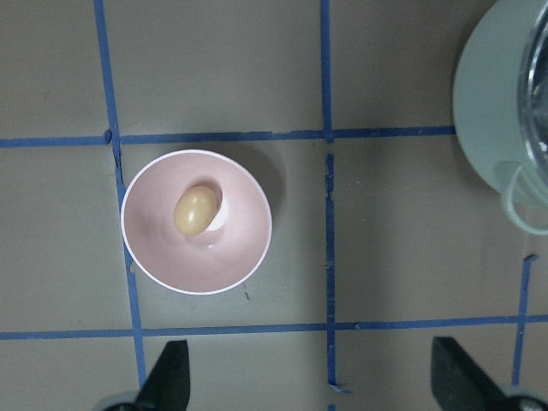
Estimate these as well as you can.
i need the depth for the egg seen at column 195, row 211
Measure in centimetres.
41.9 centimetres.
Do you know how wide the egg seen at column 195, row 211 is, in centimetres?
5.8 centimetres.
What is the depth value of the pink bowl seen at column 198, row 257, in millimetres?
452 millimetres.
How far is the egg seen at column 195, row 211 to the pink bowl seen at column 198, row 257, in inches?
2.5 inches.
